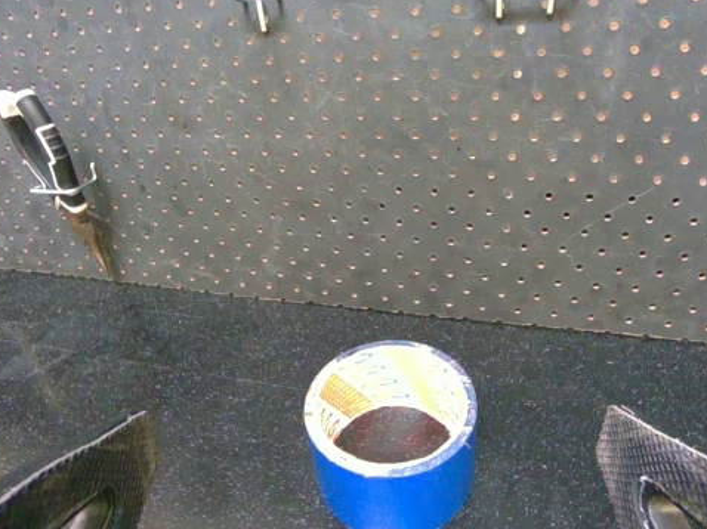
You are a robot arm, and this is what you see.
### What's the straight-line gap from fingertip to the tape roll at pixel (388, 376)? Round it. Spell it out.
twenty centimetres

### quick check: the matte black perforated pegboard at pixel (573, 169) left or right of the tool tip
right

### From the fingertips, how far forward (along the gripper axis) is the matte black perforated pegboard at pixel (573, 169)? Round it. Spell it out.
twenty-four centimetres

